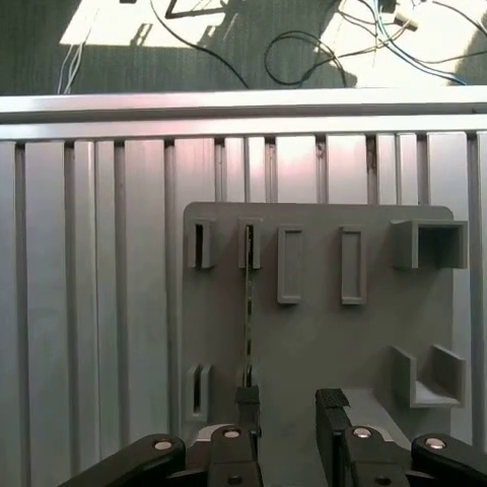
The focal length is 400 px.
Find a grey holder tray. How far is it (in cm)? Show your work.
Location: (352, 289)
Edge pixels: (181, 342), (450, 347)
Apparent size = √((450 - 181)² + (347 - 342)²) = 269 px
Actual size ≈ 20.5 cm
Depth = focal length · actual size / apparent size = 400 · 20.5 / 269 = 30.5 cm
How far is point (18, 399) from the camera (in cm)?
31.4
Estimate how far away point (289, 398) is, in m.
0.306
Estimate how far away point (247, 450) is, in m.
0.099
